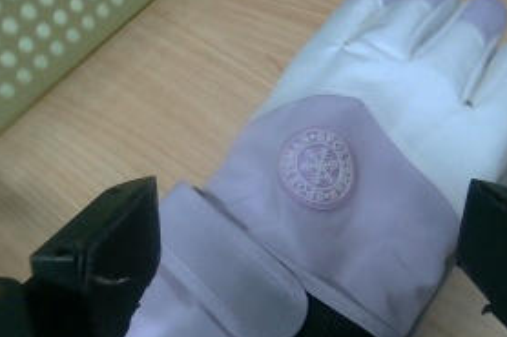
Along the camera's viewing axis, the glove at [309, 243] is 13 centimeters out.
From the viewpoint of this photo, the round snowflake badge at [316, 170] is 14 centimeters away.
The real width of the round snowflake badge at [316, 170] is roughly 3 centimeters.
